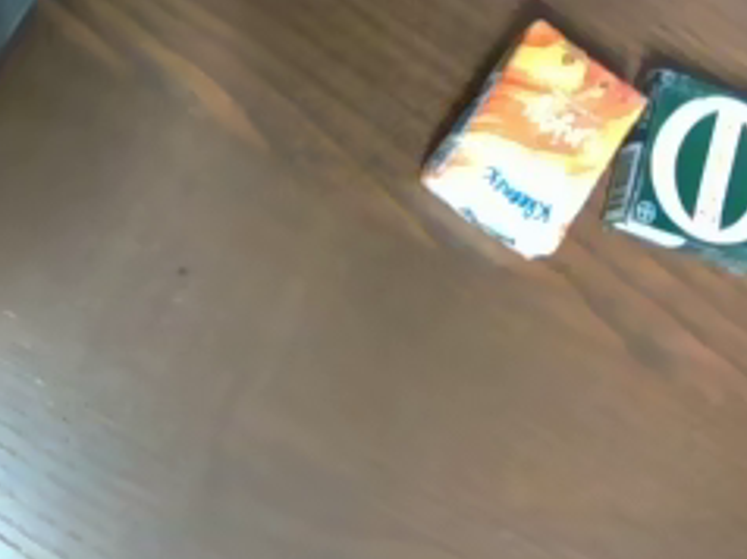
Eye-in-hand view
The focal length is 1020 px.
Q: If x were measured leftward from the right edge, which of the orange packet seen at 532,136 and the image centre would have the higher x, the object or the centre?
A. the centre B. the object
A: A. the centre
Q: If this photo were rotated 90 degrees counterclockwise, would the orange packet seen at 532,136 end up nearer the top or bottom?
A. top B. bottom
A: A. top
